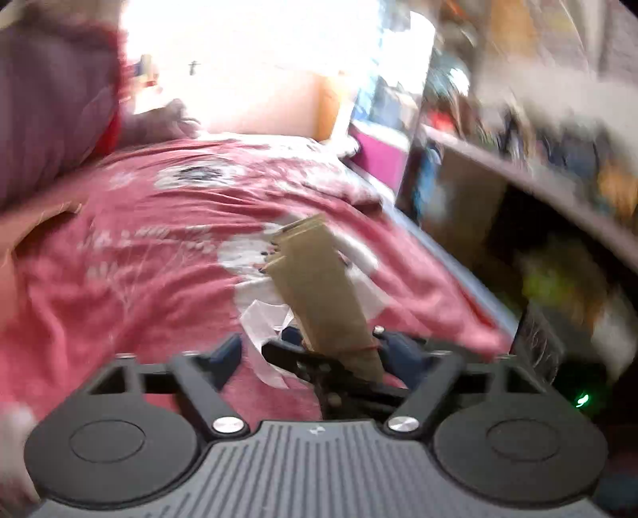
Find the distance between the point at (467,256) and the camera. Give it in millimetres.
The point at (467,256) lies at roughly 916mm from the camera.
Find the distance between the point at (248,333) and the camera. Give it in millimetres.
The point at (248,333) lies at roughly 280mm from the camera.
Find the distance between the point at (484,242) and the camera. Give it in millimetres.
The point at (484,242) lies at roughly 931mm from the camera.
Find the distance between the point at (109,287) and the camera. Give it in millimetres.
The point at (109,287) lies at roughly 300mm from the camera.
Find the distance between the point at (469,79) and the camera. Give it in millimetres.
The point at (469,79) lies at roughly 1282mm from the camera.
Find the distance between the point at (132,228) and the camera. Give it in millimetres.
The point at (132,228) lies at roughly 420mm from the camera.
